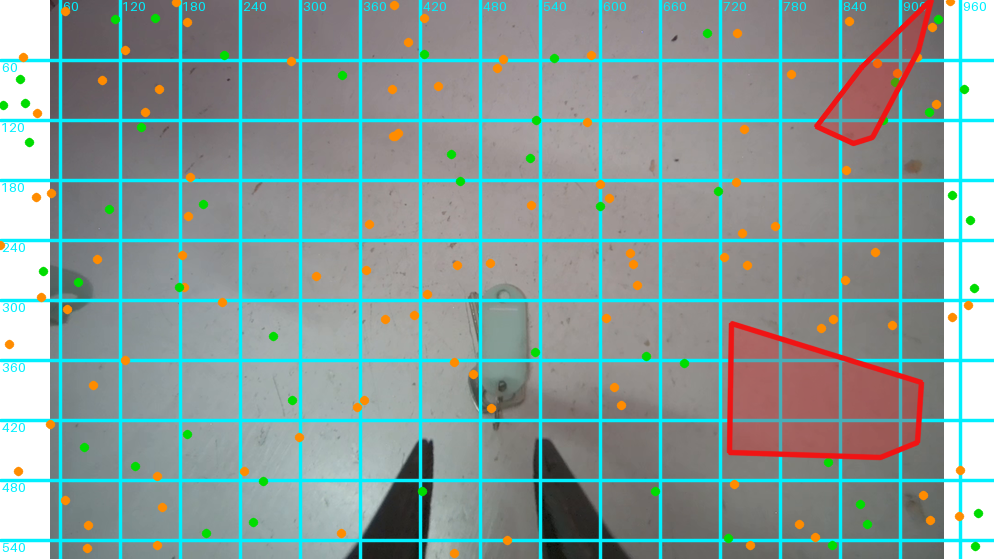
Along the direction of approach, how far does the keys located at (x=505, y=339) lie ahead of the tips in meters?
about 0.057 metres
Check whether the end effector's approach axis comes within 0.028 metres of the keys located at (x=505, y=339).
yes
